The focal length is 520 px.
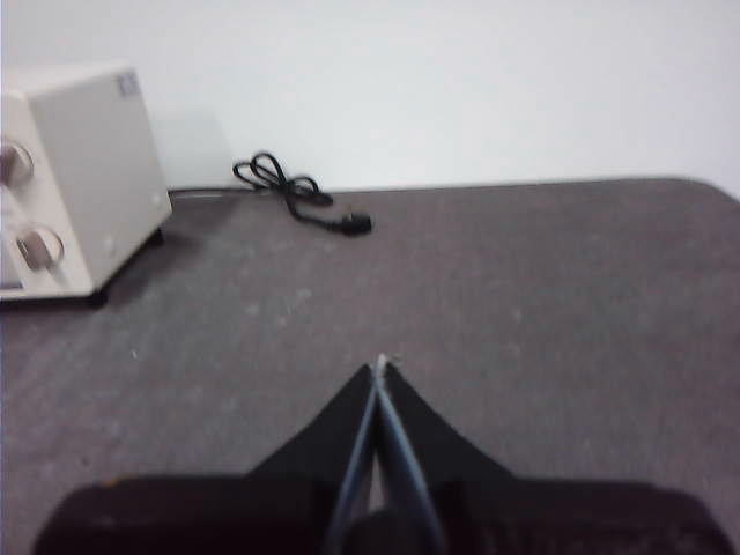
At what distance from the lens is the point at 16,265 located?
44.7 centimetres

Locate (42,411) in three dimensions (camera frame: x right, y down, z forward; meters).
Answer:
(-0.242, 0.098, 0.376)

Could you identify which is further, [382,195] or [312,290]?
[382,195]

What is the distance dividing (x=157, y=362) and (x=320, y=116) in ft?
1.435

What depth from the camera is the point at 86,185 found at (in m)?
0.468

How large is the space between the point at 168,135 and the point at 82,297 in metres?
0.317

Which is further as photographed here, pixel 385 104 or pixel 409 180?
pixel 409 180

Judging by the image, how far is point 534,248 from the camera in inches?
22.47

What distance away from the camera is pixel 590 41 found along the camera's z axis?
67.7 cm

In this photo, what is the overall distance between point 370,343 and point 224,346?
0.401 ft

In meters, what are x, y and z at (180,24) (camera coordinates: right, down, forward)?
(-0.256, -0.324, 0.677)

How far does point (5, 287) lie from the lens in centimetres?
46.1

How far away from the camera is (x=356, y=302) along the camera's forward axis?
0.492 metres

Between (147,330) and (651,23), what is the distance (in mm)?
694

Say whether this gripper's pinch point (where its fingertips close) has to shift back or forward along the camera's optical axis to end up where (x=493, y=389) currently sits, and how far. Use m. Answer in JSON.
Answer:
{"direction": "forward", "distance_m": 0.240}

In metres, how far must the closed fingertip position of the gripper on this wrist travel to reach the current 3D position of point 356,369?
0.273

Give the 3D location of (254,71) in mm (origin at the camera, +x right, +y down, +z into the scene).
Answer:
(-167, -275, 703)

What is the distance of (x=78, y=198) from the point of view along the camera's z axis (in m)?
0.454

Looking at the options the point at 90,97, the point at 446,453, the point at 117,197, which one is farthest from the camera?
the point at 117,197

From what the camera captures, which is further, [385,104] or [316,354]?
[385,104]

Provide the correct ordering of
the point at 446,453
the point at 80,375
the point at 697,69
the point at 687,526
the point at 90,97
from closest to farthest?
the point at 687,526
the point at 446,453
the point at 80,375
the point at 90,97
the point at 697,69

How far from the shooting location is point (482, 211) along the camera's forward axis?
0.673m

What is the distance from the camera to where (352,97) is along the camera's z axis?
719 mm

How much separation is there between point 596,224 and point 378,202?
0.923 feet

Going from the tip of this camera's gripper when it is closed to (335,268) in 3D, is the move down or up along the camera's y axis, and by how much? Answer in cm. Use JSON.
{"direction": "up", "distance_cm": 3.3}

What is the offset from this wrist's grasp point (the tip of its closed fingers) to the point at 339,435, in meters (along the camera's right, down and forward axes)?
(-0.007, 0.002, -0.042)

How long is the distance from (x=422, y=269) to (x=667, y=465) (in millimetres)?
290
